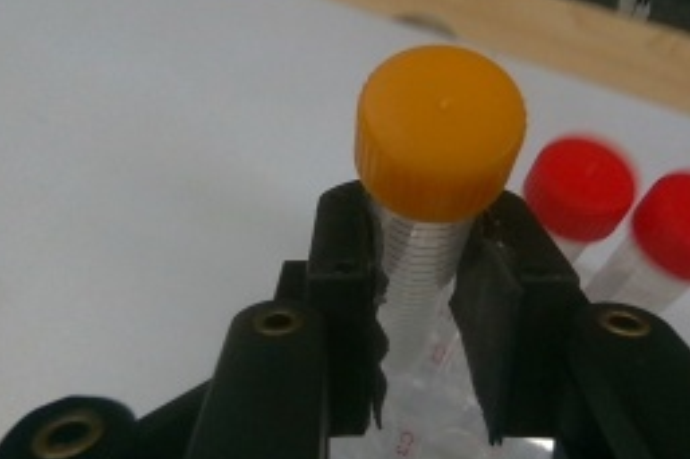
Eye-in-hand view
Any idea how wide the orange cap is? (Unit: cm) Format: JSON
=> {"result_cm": 1.6}
